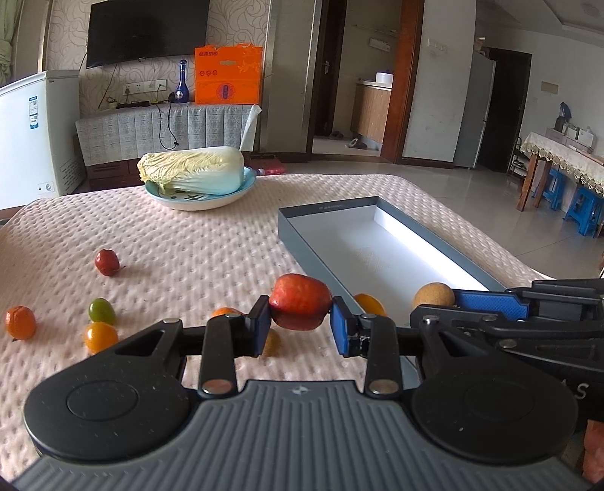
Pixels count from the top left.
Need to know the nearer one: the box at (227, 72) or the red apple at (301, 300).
the red apple
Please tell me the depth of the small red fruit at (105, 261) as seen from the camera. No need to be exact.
around 27 cm
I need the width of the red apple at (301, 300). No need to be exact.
around 3 cm
